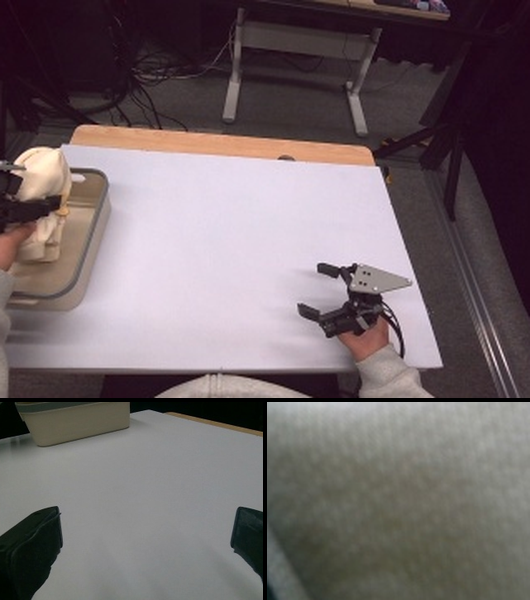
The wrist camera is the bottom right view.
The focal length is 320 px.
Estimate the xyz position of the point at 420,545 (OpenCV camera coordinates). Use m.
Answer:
(0.004, 0.007, 0.051)

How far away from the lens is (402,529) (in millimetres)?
51

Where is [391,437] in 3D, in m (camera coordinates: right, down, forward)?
(-0.001, -0.010, 0.049)

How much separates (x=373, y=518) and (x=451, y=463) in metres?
0.015

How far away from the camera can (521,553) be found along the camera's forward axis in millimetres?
49

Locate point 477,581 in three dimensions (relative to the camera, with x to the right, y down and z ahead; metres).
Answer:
(0.012, 0.013, 0.051)

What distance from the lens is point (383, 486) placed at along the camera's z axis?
0.050 metres

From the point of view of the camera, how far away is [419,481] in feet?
0.161

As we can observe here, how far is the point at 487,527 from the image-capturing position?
4.9cm

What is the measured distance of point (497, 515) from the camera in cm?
4.9

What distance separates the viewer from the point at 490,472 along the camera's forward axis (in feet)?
0.158

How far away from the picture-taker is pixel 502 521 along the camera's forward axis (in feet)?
0.160

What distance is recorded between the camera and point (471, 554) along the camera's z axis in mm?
50

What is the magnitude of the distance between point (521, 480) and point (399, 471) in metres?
0.019
